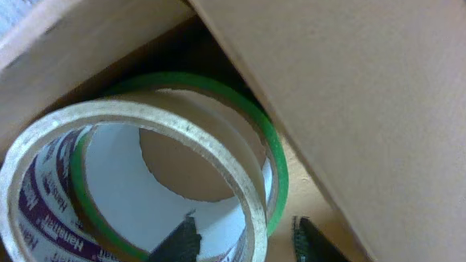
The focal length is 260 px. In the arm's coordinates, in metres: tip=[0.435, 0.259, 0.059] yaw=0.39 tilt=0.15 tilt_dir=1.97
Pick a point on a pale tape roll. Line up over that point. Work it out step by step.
Pale tape roll: at (92, 112)
Going straight down, the gripper lands at: (247, 230)
Gap right in the image ≈ -0.045 m
Gap up in the image ≈ 0.046 m
Image right, in the arm's axes = (cos(yaw), sin(yaw)) = (cos(0.39), sin(0.39)) = (0.925, 0.380)
Image up, in the arm's axes = (-sin(yaw), cos(yaw)) = (-0.380, 0.925)
Move = gap right × image right + gap up × image up = -0.045 × (0.925, 0.380) + 0.046 × (-0.380, 0.925) = (-0.059, 0.025) m
Goal = tip + move = (0.435, 0.259) + (-0.059, 0.025) = (0.376, 0.284) m
Length of the move = √((-0.059)² + 0.025²) = 0.064 m
Lined up already (within 0.02 m)? 0.064 ≥ 0.02, so no
